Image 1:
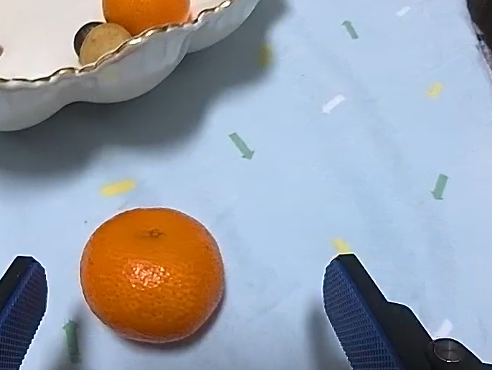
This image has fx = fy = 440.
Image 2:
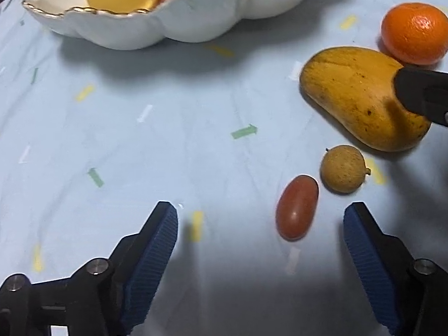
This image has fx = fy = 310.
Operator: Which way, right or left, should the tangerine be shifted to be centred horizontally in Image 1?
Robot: right
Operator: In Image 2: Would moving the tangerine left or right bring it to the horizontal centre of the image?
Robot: left
